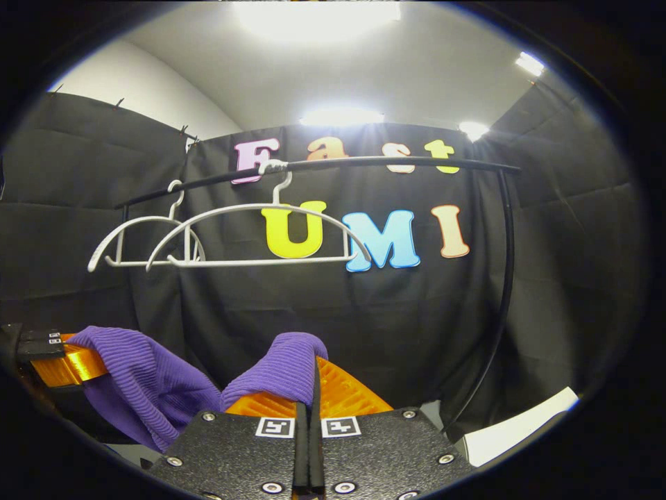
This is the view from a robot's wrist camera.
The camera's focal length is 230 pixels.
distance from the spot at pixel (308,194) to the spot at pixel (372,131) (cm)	62
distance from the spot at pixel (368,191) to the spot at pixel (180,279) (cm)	105
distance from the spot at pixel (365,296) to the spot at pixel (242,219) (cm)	71
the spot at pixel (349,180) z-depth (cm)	106
